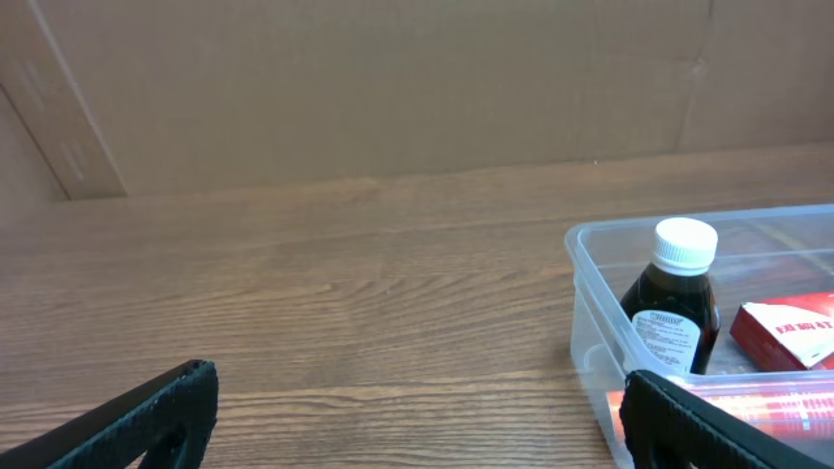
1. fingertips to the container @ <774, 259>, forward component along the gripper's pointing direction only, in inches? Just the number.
7
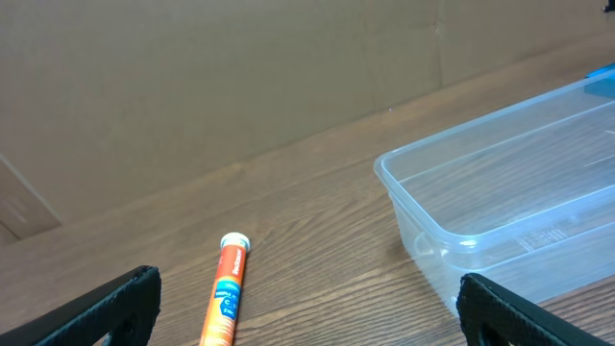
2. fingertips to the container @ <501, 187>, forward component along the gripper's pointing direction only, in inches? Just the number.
9
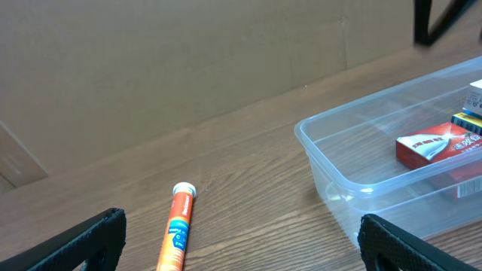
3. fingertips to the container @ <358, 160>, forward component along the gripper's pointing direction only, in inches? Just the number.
9
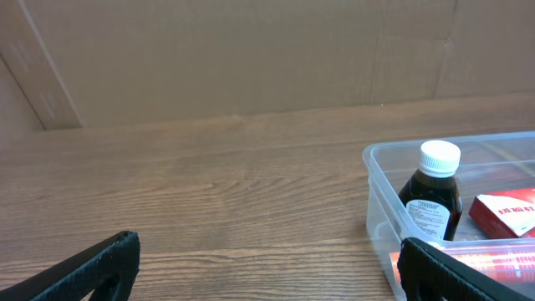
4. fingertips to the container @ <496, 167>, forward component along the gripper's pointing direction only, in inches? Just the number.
7
